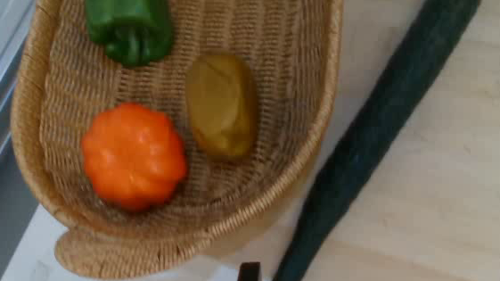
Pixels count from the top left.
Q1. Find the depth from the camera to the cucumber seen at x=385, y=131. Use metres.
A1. 0.416 m

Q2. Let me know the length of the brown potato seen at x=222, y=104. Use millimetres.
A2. 84 mm

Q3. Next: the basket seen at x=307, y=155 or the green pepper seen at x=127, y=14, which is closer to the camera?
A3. the basket

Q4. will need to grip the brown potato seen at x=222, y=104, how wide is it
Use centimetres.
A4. 5.7 cm

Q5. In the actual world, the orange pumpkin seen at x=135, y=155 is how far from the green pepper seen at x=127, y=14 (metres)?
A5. 0.123 m

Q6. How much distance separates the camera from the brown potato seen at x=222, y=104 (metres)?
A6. 0.408 m

